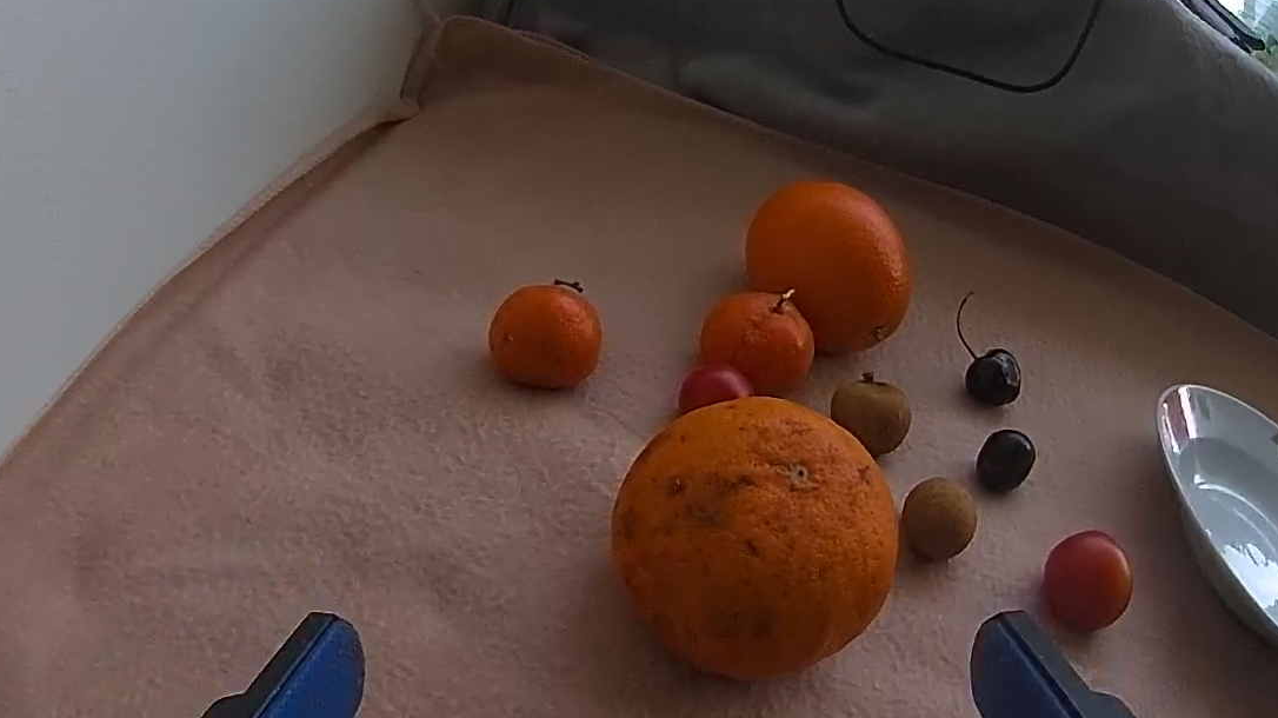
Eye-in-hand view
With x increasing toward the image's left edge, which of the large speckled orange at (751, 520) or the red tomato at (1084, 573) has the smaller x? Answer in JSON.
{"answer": "the red tomato"}
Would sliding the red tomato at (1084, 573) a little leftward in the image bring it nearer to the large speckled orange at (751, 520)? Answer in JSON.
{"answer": "yes"}
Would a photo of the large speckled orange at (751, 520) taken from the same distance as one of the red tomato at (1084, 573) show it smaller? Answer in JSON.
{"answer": "no"}
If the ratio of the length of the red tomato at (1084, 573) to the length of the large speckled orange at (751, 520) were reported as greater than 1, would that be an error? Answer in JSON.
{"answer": "yes"}
